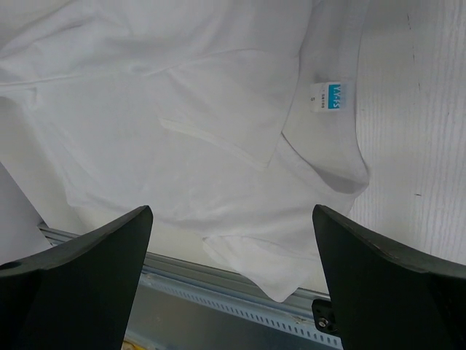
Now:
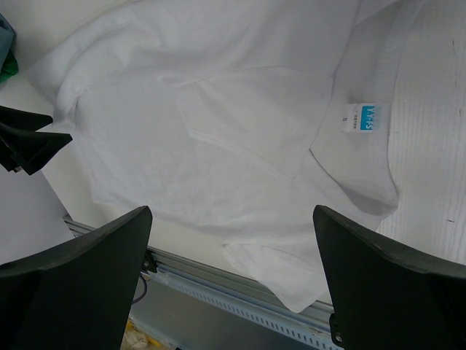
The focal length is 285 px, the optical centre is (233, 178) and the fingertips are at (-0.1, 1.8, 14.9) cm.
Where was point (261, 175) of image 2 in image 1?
[236, 163]
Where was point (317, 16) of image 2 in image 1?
out of view
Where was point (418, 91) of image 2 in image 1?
[380, 67]
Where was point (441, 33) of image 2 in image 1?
[397, 9]
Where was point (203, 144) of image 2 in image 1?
[177, 134]
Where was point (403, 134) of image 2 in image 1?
[369, 111]
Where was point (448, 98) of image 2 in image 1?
[408, 72]
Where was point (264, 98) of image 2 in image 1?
[234, 83]
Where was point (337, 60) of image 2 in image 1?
[301, 39]
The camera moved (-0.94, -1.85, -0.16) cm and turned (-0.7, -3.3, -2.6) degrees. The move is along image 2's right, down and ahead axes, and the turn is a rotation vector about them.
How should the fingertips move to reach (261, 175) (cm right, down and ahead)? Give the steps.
In image 1: (236, 163)
Lens distortion: small
Corrected for the turn = (236, 163) rotated by (0.7, 3.3, 2.6) degrees = (253, 160)
Shift in y = 160 - 175 = -15 px
Pixels from centre = 160 - 178 = -18 px
Depth = (focal length × move down - pixels from centre × move ahead) / shift = (285 × (-1.85) - (-18) × (-0.16)) / (-15) = (-527.25 - 2.88) / (-15) = -530.13 / (-15) = 35.3 cm
Right of the camera = (x - centre x) × depth / focal length = (261 - 233) × 35.3 / 285 = 3.5 cm
Down from the camera = (y - centre y) × depth / focal length = (175 - 178) × 35.3 / 285 = -0.4 cm
Offset = (right, down, depth) - fingertips = (3.5, -0.4, 35.3) - (-0.1, 1.8, 14.9) = (3.6, -2.2, 20.4) cm
Between the fingers? no
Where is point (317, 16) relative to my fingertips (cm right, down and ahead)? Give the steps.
In image 1: out of view, so can't triangulate
Estimated depth ≈ 22.5 cm
Right of the camera ≈ 6.7 cm
Down from the camera ≈ -13.0 cm
Offset = (right, down, depth) - fingertips = (6.7, -13.0, 22.5) - (-0.1, 1.8, 14.9) = (6.8, -14.8, 7.6) cm
Between the fingers? no
